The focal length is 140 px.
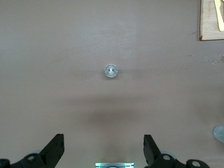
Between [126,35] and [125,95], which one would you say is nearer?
[126,35]

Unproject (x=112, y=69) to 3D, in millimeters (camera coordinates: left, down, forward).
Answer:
(4, -72, 598)

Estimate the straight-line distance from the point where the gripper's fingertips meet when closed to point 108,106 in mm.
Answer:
476

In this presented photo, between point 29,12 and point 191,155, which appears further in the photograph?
point 191,155

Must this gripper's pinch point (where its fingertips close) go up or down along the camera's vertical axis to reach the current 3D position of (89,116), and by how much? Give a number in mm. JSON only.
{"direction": "down", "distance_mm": 85}

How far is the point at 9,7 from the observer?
56.2 cm

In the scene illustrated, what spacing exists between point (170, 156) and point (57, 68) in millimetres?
595

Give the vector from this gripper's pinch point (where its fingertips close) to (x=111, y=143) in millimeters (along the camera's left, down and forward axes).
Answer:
(0, 224, 505)

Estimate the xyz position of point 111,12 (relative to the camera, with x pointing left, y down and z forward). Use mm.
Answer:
(6, -310, 570)

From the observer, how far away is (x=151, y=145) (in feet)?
0.410

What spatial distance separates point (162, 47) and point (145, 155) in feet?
1.783

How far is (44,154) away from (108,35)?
547mm

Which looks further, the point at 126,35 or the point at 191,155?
the point at 191,155

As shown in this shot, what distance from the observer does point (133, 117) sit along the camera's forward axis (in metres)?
0.649

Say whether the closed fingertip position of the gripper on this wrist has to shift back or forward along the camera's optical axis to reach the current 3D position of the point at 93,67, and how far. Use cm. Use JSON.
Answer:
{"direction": "forward", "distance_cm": 44.3}

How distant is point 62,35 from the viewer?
0.583 meters

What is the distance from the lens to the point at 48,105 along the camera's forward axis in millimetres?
634

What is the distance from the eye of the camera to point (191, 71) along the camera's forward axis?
0.616 m

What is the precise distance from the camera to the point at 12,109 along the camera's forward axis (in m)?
0.633

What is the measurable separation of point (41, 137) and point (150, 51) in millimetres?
661

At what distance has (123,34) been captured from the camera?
1.922 feet

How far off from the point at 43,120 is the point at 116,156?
15.73 inches

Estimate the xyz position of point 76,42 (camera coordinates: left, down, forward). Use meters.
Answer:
(0.158, -0.186, 0.589)

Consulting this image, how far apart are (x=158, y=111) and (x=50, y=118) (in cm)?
51.5

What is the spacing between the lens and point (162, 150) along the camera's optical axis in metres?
0.680
